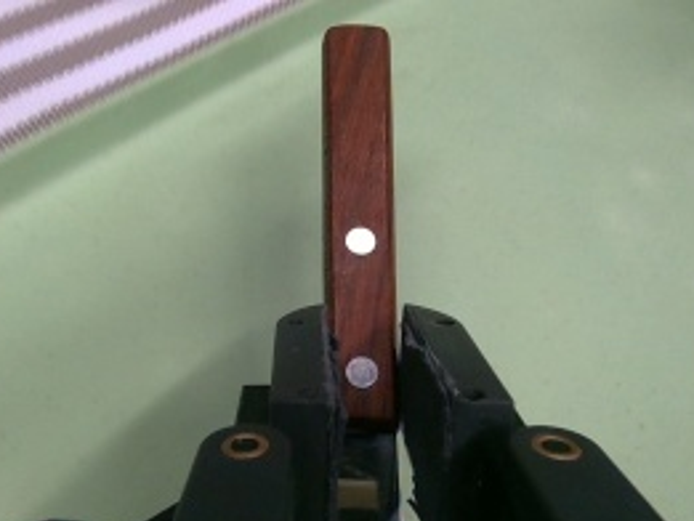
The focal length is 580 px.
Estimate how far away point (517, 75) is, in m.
0.215
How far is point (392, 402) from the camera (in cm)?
9.3
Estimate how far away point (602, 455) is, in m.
0.069
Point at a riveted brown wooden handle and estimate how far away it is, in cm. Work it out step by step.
Position in the image: (354, 54)
Endpoints: (324, 229), (391, 228)
Size in the image = √((391 - 324)² + (229 - 228)²) = 67 px
True size ≈ 1.2 cm
Depth = focal length × true size / size in the image = 580 × 1.2 / 67 = 10.4 cm
